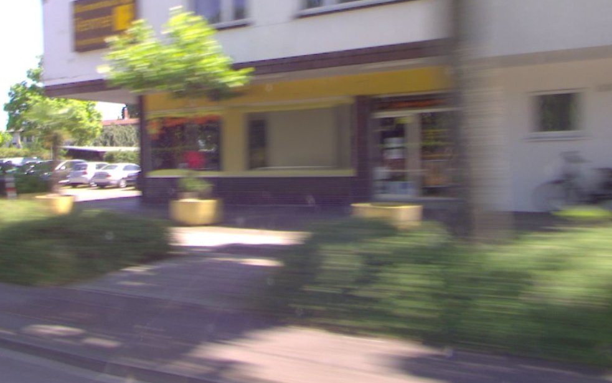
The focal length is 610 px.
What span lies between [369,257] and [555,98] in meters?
9.75

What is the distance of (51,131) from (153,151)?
412 cm

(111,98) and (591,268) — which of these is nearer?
(591,268)

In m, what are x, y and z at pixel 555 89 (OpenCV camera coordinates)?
(5.17, -2.09, 13.67)

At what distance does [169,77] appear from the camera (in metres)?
11.8

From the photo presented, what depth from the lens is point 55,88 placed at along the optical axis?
56.8 feet

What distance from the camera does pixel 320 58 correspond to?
13740 mm

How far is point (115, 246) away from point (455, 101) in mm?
4708

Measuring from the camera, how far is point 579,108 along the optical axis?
45.1 feet

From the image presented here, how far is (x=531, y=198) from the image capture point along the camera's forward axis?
46.0ft

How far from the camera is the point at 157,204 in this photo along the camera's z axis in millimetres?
18374

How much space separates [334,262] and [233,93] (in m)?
9.07

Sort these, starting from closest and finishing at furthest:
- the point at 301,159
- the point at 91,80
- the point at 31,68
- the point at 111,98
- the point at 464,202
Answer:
the point at 464,202 < the point at 91,80 < the point at 111,98 < the point at 301,159 < the point at 31,68

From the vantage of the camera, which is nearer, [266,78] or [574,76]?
[574,76]

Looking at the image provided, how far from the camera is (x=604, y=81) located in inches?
524

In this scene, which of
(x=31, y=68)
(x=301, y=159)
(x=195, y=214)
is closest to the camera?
(x=195, y=214)

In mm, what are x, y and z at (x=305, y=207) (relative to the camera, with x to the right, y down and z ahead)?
(-56, 401, 16325)

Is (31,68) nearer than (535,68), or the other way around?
(535,68)

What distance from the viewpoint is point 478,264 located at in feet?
18.1

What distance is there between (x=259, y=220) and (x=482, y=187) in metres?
8.37

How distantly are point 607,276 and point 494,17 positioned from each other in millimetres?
8180

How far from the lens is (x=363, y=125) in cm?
1557

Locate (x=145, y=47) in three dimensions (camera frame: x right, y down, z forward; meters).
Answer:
(-3.52, -3.05, 13.01)
